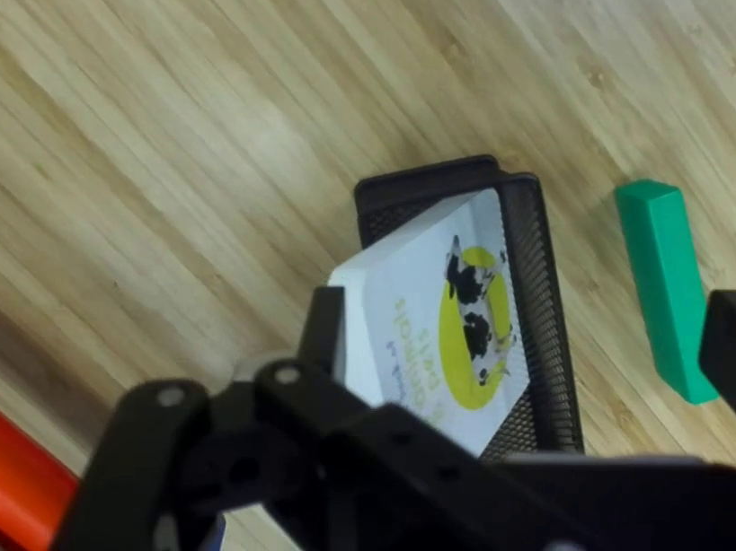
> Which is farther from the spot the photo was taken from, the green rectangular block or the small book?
The green rectangular block
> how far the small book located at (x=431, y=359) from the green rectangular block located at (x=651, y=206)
Around 4.1 inches
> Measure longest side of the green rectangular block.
Around 3.7 inches
